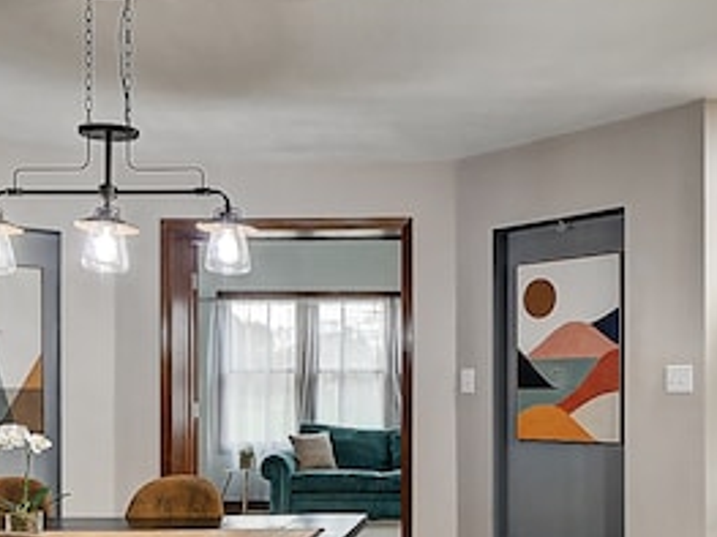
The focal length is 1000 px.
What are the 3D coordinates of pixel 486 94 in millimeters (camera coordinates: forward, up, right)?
(4175, 708, 537)

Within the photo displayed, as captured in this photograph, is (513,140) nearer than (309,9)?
No

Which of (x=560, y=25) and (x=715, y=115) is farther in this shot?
(x=715, y=115)

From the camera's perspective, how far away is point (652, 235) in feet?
14.2

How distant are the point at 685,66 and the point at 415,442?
7.89 ft

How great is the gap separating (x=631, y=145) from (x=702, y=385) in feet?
3.79

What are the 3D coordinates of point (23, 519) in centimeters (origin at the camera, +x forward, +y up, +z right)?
(302, -74, -98)

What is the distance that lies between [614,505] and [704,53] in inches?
81.5

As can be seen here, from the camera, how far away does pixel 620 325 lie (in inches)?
177

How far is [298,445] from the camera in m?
8.79

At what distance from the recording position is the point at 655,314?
14.0 ft

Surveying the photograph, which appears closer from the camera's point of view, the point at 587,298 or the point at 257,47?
the point at 257,47

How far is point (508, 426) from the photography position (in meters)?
5.03

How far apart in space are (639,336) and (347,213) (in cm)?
179

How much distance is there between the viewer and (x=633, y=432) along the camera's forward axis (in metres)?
4.31

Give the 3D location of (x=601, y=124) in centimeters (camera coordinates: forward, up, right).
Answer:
(458, 66, 112)

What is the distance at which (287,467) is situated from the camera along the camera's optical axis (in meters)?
8.41

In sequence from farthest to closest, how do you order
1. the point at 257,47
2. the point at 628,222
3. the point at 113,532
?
1. the point at 628,222
2. the point at 257,47
3. the point at 113,532

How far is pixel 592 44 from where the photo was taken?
140 inches

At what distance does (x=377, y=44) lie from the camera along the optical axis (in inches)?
144

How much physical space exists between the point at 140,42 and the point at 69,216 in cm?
194

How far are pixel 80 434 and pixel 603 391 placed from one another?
8.91 ft

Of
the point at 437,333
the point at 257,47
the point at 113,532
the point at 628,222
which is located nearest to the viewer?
the point at 113,532
